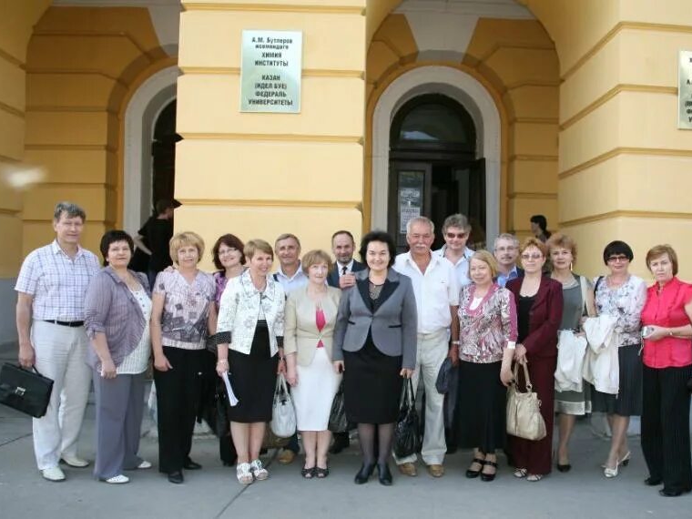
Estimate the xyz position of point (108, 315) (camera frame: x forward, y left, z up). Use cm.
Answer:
(488, 159, -38)

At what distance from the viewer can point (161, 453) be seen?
5033 mm

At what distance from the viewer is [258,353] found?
4.96 metres

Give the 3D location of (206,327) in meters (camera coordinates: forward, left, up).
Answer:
(5.07, 0.98, -0.47)

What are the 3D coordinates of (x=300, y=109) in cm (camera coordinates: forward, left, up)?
(653, 41, 135)

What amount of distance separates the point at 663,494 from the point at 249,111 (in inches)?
177

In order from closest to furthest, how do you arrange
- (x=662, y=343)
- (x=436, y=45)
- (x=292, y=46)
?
(x=662, y=343), (x=292, y=46), (x=436, y=45)

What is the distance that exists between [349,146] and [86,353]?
288 centimetres

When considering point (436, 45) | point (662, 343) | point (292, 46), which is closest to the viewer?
point (662, 343)

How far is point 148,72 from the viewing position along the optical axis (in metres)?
9.64

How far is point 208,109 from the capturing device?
6.56 meters

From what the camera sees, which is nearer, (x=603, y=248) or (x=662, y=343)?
(x=662, y=343)

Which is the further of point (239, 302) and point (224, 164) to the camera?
point (224, 164)

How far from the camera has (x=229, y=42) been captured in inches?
259

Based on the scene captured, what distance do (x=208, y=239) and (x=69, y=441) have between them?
82.2 inches

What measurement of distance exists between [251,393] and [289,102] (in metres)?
2.81

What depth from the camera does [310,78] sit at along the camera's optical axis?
21.5ft

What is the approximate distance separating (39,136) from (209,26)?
12.2 ft

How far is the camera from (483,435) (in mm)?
5053

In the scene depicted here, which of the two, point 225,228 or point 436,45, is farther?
point 436,45

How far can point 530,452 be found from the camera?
5.11 m

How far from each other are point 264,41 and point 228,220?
1646 mm

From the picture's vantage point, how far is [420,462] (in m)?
5.55
